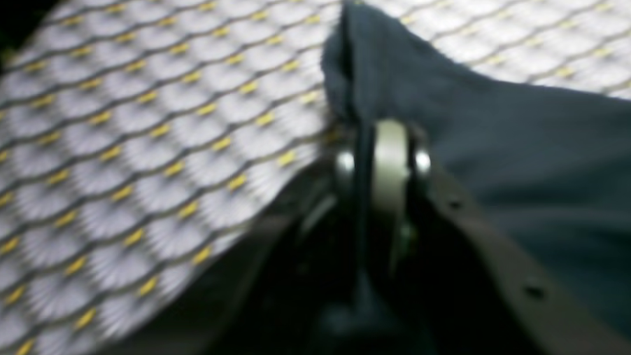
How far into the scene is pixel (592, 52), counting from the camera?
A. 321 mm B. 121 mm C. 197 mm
C. 197 mm
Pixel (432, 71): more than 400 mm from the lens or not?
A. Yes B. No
B. No
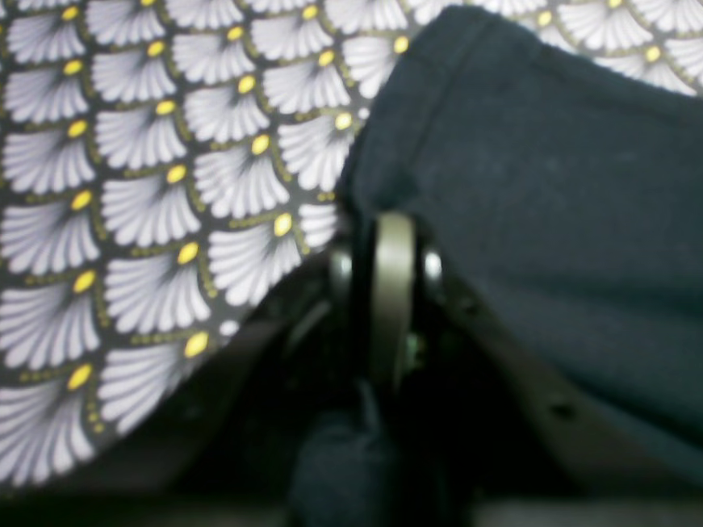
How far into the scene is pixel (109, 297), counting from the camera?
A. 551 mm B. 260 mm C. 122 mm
C. 122 mm
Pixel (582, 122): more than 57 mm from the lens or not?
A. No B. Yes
B. Yes
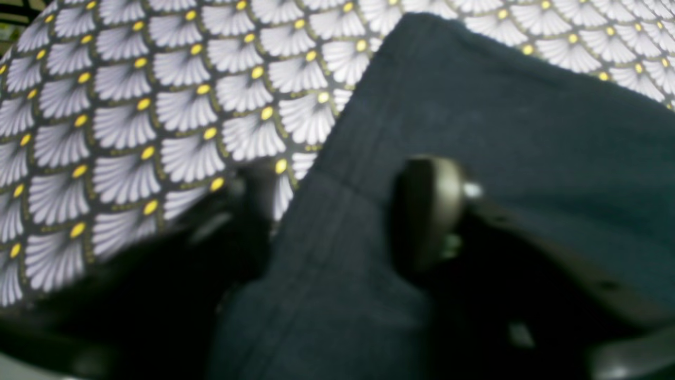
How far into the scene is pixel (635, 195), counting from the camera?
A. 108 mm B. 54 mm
A. 108 mm
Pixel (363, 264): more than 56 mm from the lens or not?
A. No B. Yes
B. Yes
